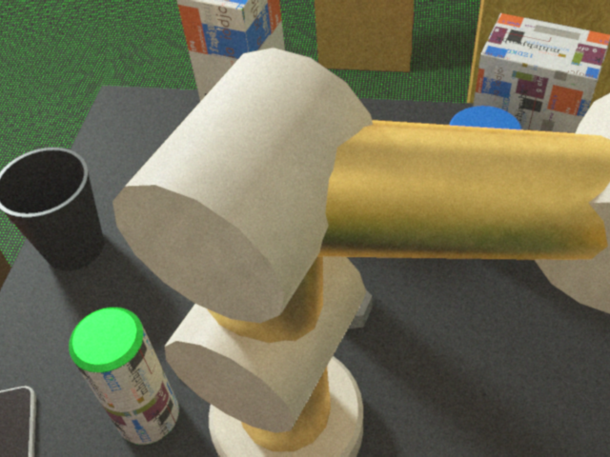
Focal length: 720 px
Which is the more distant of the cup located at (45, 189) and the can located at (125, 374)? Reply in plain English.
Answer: The cup is farther.
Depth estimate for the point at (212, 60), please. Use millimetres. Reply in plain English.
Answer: Approximately 717 mm.
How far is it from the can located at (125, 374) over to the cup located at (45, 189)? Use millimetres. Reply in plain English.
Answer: About 282 mm apart.
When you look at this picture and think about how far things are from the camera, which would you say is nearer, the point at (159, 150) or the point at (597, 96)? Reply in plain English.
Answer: The point at (159, 150), by the look of it.
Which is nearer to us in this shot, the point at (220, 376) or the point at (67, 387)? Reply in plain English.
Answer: Closer: the point at (220, 376)
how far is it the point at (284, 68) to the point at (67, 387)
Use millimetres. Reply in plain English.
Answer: The distance is about 414 mm.
